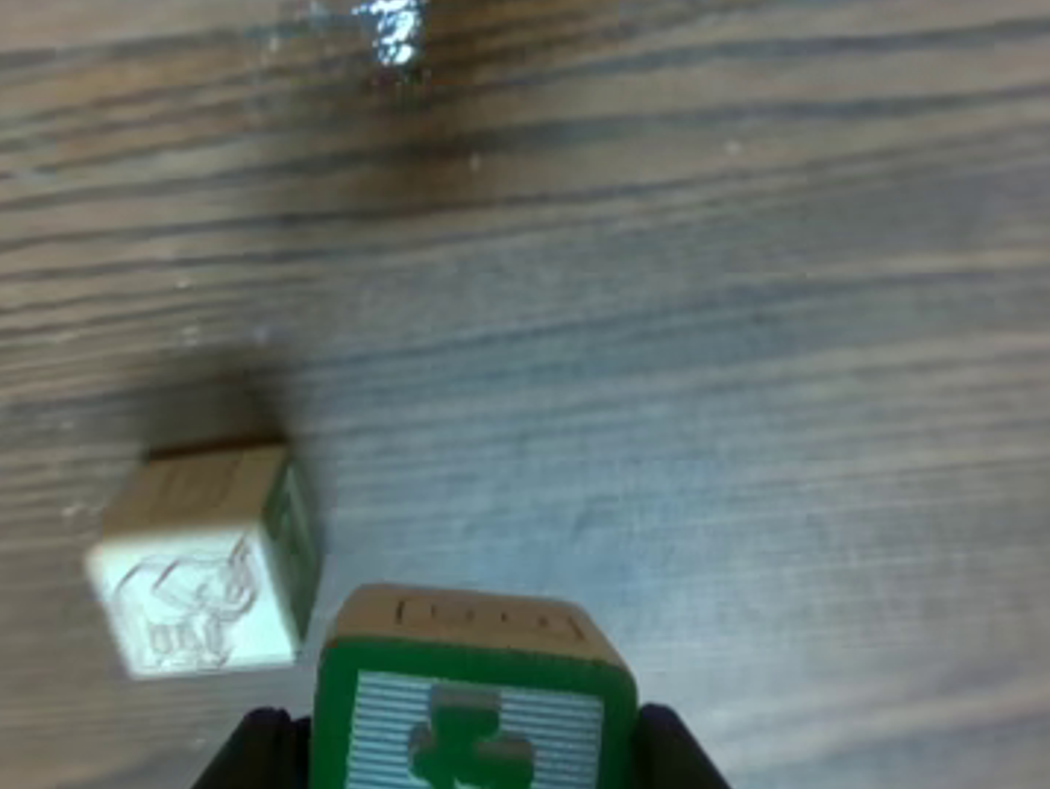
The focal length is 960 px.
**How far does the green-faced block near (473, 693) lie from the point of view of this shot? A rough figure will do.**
80 mm.

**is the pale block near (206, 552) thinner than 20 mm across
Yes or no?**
No.

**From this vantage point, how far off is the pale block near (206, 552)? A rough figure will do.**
156 mm.

